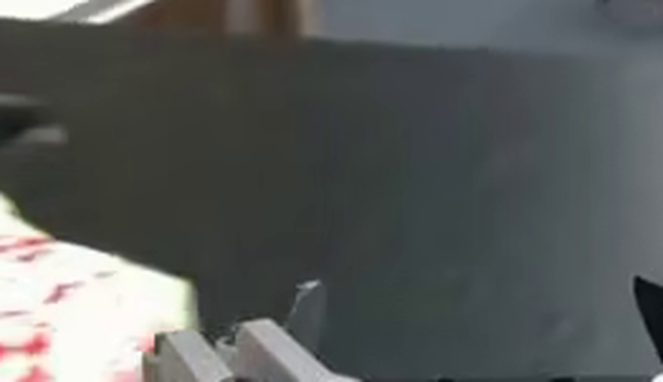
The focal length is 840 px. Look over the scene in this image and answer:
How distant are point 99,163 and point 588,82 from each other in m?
0.338

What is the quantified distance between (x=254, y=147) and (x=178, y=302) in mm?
173

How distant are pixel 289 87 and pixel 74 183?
17.3 centimetres

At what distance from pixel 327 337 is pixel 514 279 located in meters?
0.093

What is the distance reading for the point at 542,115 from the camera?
54.8 cm

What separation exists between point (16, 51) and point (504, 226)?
48.7 centimetres

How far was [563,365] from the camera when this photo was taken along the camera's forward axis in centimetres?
34.4

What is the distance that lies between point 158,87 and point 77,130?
0.077 meters

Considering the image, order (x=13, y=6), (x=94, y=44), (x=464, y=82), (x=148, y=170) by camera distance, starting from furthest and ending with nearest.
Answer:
(x=13, y=6) > (x=94, y=44) > (x=464, y=82) > (x=148, y=170)

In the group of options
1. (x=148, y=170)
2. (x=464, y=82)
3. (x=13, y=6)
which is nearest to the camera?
(x=148, y=170)

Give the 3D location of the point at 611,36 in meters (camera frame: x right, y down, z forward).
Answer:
(1.054, -0.578, 3.002)

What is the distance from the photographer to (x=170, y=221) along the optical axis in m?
0.474

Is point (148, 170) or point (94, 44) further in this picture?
point (94, 44)

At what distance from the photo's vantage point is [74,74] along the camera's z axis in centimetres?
68.0

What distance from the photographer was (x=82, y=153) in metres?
0.556

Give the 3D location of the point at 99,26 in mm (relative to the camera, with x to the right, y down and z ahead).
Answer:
(-208, -151, 780)

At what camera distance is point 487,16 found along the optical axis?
3.277 m

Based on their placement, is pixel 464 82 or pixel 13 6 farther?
pixel 13 6

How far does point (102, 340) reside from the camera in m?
0.360

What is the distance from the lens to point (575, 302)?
37.7cm

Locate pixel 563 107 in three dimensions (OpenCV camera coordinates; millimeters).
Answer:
(160, -57, 558)

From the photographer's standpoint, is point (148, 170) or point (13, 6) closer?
point (148, 170)

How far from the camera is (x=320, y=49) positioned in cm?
68.7
